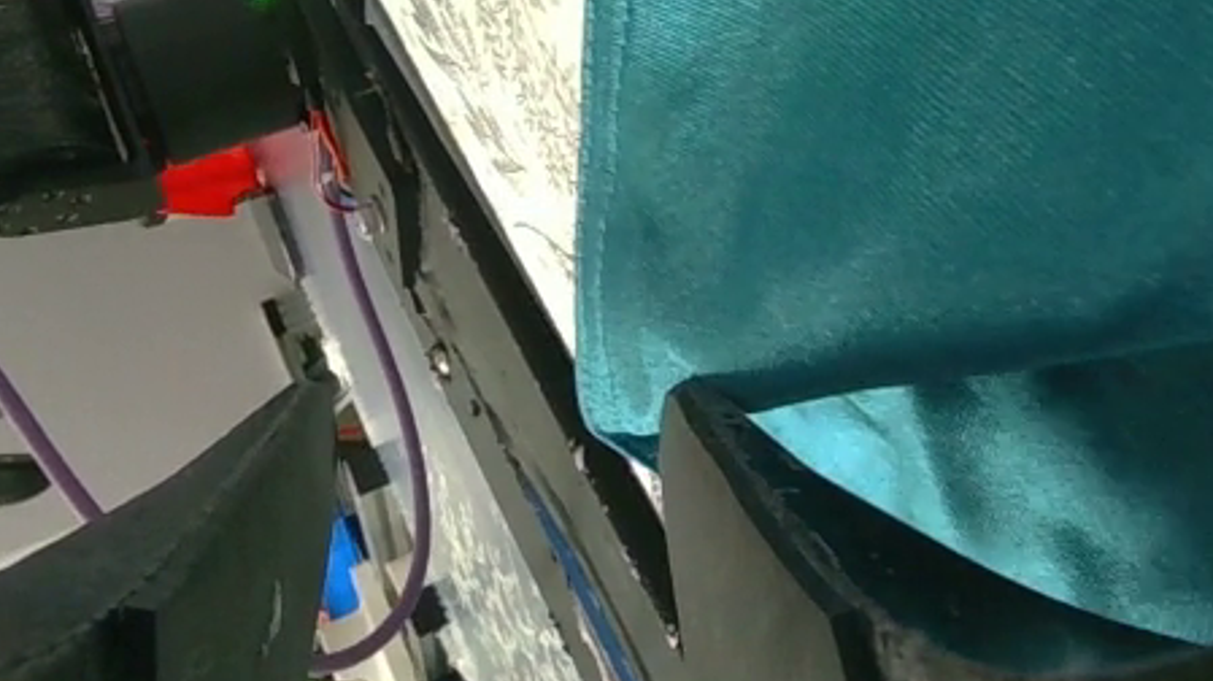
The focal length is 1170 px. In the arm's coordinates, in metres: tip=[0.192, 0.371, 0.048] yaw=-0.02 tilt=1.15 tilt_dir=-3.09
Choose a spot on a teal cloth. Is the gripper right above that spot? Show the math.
Teal cloth: pixel (1108, 160)
Going straight down, the gripper lands at: (701, 316)
Gap right in the image: about 0.031 m
Gap up in the image: about 0.058 m
Image right, in the arm's axes = (cos(yaw), sin(yaw)) = (cos(-0.02), sin(-0.02)) = (1.000, -0.020)
Image up, in the arm's axes = (-sin(yaw), cos(yaw)) = (0.020, 1.000)
Move = gap right * image right + gap up * image up = 0.031 * (1.000, -0.020) + 0.058 * (0.020, 1.000) = (0.032, 0.057) m
New position = tip + move = (0.192, 0.371) + (0.032, 0.057) = (0.224, 0.428) m
Distance to move = sqrt(0.032^2 + 0.057^2) = 0.065 m
Lined up (within 0.02 m)? 0.065 >= 0.02, so no
